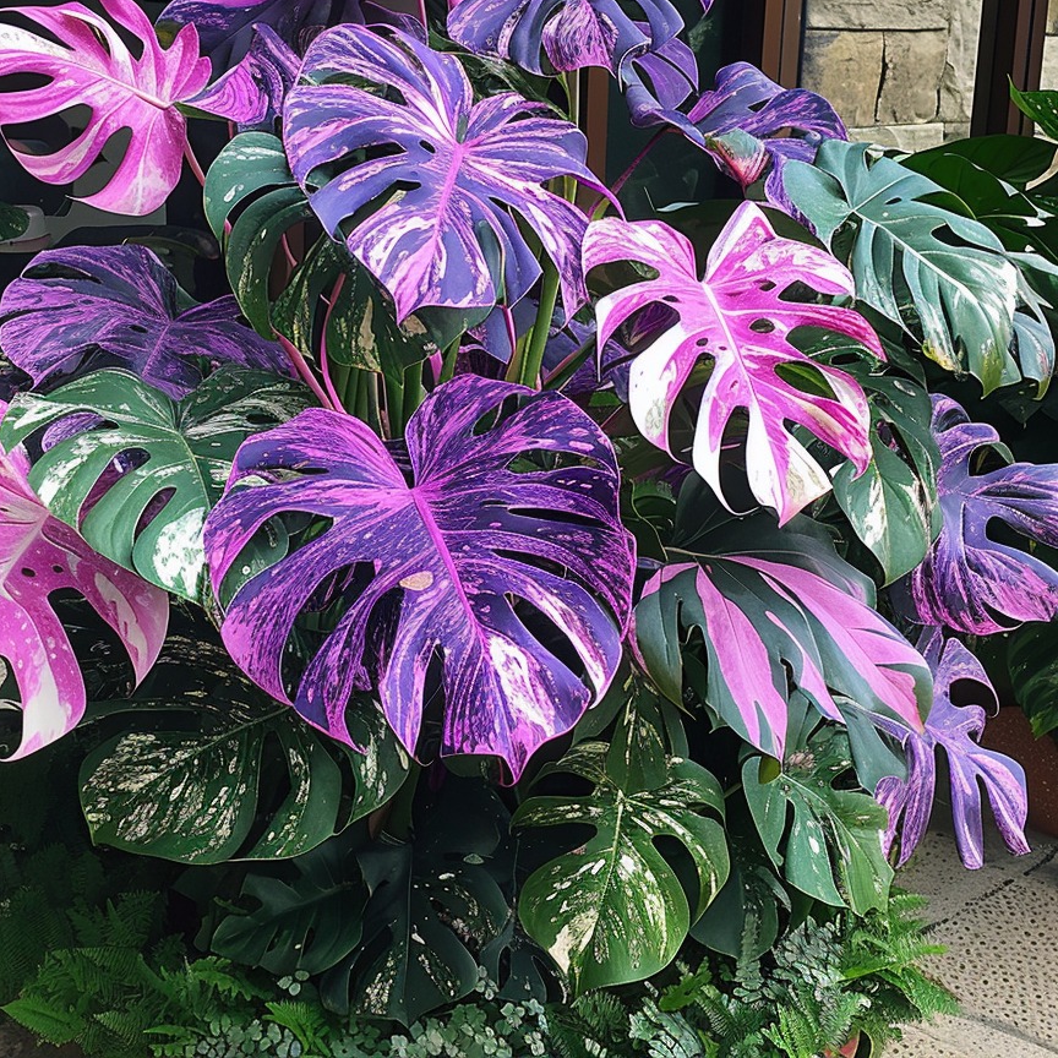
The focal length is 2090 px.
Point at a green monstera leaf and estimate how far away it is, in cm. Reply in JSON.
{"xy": [229, 768], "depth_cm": 220.6}
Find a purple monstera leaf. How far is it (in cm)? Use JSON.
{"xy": [438, 568], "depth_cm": 198.4}
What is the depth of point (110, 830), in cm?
215.9
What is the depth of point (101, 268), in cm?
249.1
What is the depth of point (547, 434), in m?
2.096
